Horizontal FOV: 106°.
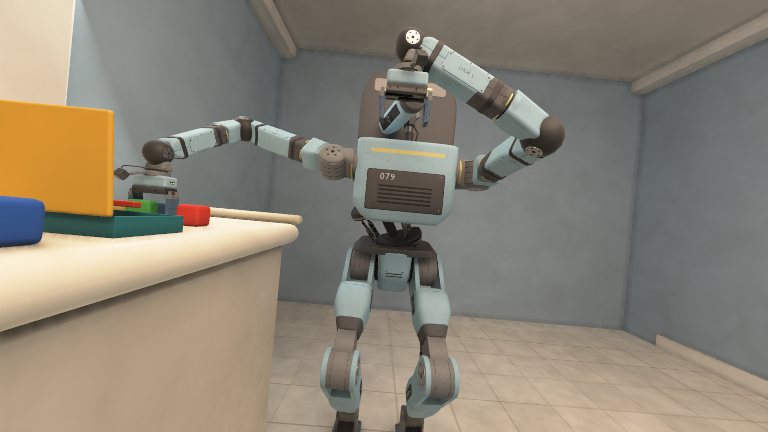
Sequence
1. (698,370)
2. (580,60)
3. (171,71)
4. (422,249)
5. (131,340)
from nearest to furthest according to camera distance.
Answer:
(131,340), (422,249), (171,71), (698,370), (580,60)

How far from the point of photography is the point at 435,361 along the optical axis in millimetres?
1001

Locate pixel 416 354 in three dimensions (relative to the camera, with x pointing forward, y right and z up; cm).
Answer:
(215.1, 24.1, -102.9)

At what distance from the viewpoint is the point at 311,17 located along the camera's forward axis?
8.447 ft

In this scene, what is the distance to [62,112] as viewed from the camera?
1.394 feet

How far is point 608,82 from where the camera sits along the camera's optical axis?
3.14 m

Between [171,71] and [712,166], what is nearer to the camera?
[171,71]

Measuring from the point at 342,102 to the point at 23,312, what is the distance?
10.149ft

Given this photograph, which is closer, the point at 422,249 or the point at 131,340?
the point at 131,340

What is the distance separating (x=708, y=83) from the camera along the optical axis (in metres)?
2.53

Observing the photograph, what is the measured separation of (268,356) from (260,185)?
2.02 metres

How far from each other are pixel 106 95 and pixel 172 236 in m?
1.16

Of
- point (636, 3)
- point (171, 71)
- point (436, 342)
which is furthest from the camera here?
point (636, 3)

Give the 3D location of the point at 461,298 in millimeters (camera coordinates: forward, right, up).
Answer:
(3121, 835, -889)

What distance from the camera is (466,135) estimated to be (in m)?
3.12

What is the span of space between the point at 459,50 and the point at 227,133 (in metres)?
2.58

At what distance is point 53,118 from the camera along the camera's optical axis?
42.6 centimetres

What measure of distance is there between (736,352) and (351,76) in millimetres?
4008

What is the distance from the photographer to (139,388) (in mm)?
510

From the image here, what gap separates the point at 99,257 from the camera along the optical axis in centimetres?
37.3

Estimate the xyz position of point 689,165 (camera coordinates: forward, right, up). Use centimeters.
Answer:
(262.1, 276.4, 45.7)

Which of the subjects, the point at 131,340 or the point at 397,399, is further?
the point at 397,399

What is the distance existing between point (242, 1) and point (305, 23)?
1.957ft
